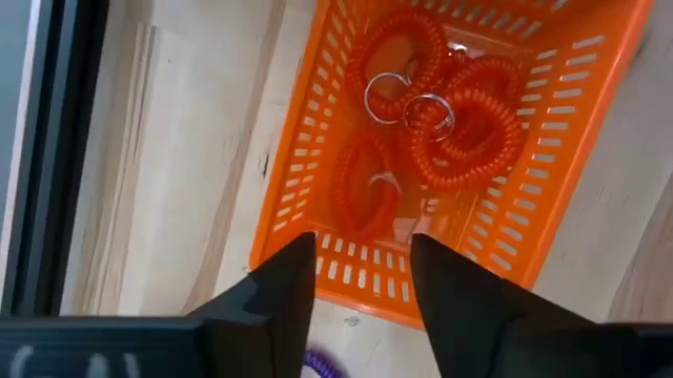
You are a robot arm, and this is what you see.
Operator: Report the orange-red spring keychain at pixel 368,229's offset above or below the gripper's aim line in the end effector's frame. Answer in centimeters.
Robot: The up/down offset of the orange-red spring keychain at pixel 368,229 from the tool axis, in the gripper's own frame, is 2.9cm down.
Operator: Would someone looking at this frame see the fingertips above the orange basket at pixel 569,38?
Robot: No.
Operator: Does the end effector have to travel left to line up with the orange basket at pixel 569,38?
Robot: No
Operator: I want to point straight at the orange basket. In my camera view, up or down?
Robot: Move the hand up.
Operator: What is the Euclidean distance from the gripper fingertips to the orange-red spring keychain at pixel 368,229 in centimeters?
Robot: Around 8.1cm to the orange-red spring keychain at pixel 368,229.
